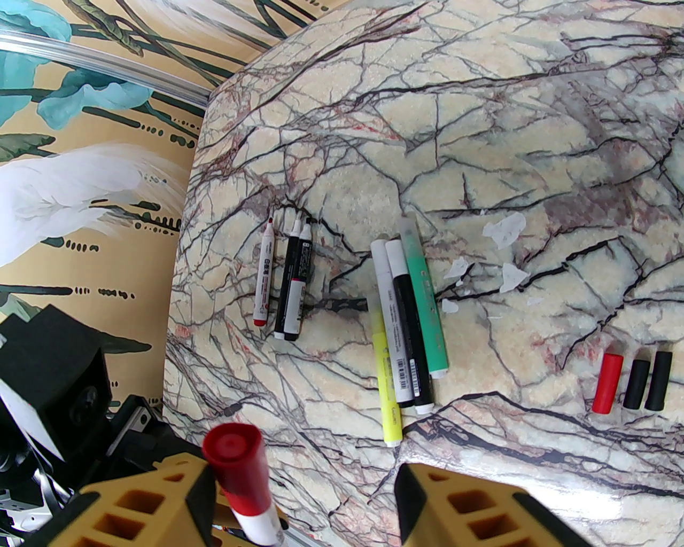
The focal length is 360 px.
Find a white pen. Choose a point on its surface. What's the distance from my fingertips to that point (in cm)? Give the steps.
Where the fingertips would meet: at (316, 455), depth: about 9.0 cm
White pen: at (262, 293), depth: about 41.8 cm
Ahead = object depth - fingertip depth = 41.8 - 9.0 = 32.8 cm
Right of the fingertips: about -5.6 cm
Down from the fingertips: about -3.0 cm
Straight-line distance = sqrt(ahead^2 + right^2 + down^2) = sqrt(32.8^2 + (-5.6)^2 + (-3.0)^2) = 33.4 cm
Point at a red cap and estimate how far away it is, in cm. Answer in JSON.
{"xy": [233, 448], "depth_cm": 8.8}
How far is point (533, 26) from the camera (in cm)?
21.0
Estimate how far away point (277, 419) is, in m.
0.388
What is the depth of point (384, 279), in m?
0.297
